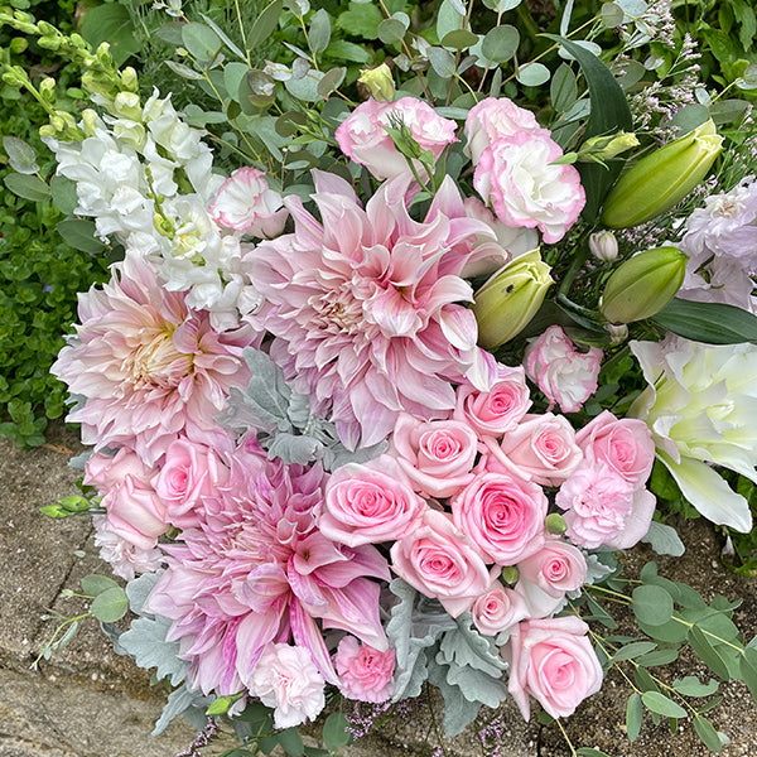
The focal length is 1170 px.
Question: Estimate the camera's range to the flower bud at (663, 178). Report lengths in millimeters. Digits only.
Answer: 740

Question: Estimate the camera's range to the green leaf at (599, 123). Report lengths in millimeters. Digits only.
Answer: 765

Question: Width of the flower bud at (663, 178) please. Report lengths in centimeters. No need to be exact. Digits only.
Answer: 4

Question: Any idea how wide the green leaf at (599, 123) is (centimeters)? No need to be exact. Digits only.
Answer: 3

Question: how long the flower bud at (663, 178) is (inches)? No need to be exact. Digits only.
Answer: 4

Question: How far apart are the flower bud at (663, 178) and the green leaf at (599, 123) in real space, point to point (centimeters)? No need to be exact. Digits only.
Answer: 6

